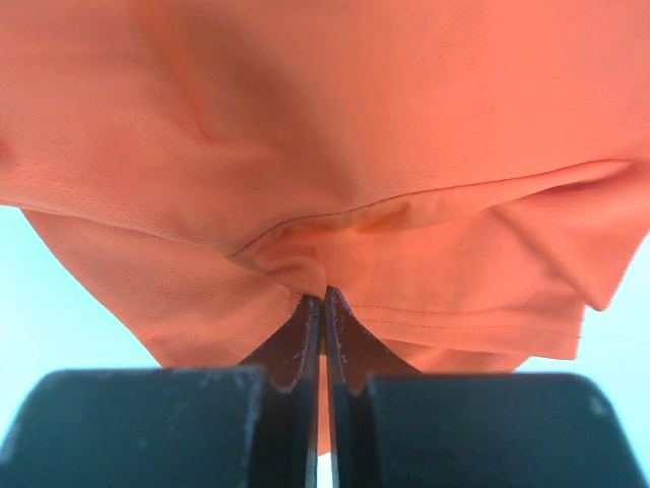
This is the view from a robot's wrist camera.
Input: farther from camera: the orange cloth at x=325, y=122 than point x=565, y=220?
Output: No.
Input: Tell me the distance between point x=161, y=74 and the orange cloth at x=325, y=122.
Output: In the real scene, point x=161, y=74 and the orange cloth at x=325, y=122 are separated by 0.053 metres, point to point.
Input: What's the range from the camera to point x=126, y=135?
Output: Measured from the camera, point x=126, y=135 is 0.121 metres away.
